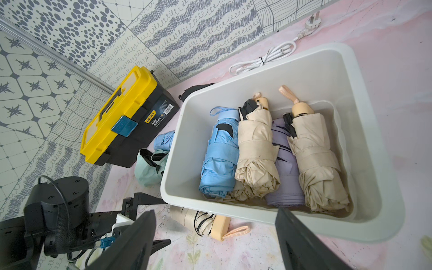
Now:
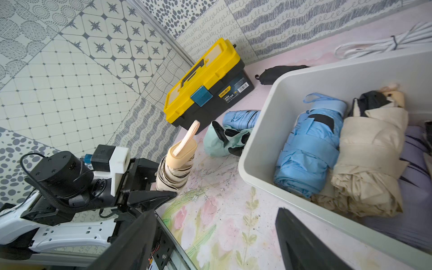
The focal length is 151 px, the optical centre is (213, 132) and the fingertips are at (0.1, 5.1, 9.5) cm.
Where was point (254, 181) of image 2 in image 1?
[174, 200]
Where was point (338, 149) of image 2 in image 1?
[238, 148]
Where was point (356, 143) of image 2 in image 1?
[245, 141]
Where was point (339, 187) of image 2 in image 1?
[241, 180]
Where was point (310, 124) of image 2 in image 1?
[216, 133]
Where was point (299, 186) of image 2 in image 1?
[215, 190]
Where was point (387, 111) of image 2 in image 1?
[256, 113]
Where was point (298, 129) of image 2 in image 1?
[210, 139]
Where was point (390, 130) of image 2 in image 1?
[260, 127]
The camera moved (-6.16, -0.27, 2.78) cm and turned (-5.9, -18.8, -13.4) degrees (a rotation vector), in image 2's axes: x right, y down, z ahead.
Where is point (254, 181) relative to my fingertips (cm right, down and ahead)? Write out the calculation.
Same point in image 1: (174, 200)
Lens distortion: small
With the camera's turn undone = (174, 200) rotated by (5.9, 18.8, 13.4) degrees = (213, 175)
Parallax in x = 213 - 254 = -41 px
Pixels from centre = 213 - 213 = 0 px
Depth = (focal length * move right - pixels from centre * move ahead) / parallax = (151 * (-6.16) - 0 * 2.78) / (-41) = (-930.16 - 0) / (-41) = -930.16 / (-41) = 22.7 cm
Right of the camera: about 6.1 cm
Down from the camera: about 7.0 cm
From the fingertips = (right, down, depth) - fingertips = (6.1, 7.0, 22.7) - (0.1, 5.1, 9.5) = (6.0, 1.9, 13.2) cm
Would closing now pinch that exact spot? no
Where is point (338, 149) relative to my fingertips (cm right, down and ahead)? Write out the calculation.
Same point in image 1: (238, 148)
Lens distortion: small
With the camera's turn undone = (238, 148) rotated by (5.9, 18.8, 13.4) degrees = (290, 145)
Parallax in x = 290 - 338 = -48 px
Pixels from centre = 290 - 213 = 77 px
Depth = (focal length * move right - pixels from centre * move ahead) / parallax = (151 * (-6.16) - 77 * 2.78) / (-48) = (-930.16 - 214.06) / (-48) = -1144.22 / (-48) = 23.8 cm
Right of the camera: about 19.6 cm
Down from the camera: about 2.5 cm
From the fingertips = (right, down, depth) - fingertips = (19.6, 2.5, 23.8) - (0.1, 5.1, 9.5) = (19.5, -2.6, 14.3) cm
Would closing now pinch that exact spot? no
